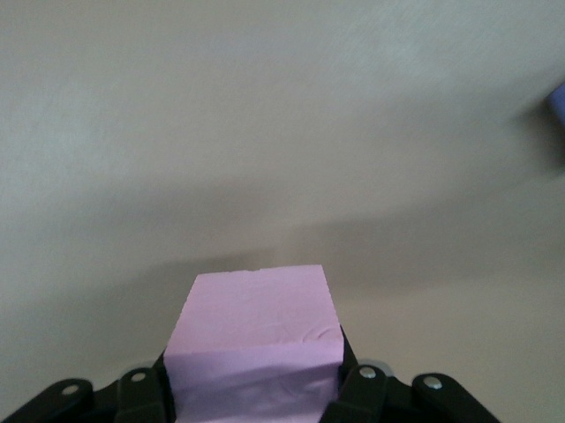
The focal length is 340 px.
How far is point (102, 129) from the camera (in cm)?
23.5
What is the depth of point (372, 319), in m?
0.279
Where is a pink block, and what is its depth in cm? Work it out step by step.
Location: (253, 352)
Edge pixels: (168, 344), (342, 344)
Apparent size = 342 - 168 = 174 px
Physical size: about 5.9 cm
Depth = focal length * physical size / apparent size = 340 * 5.9 / 174 = 11.5 cm
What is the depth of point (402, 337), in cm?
28.4
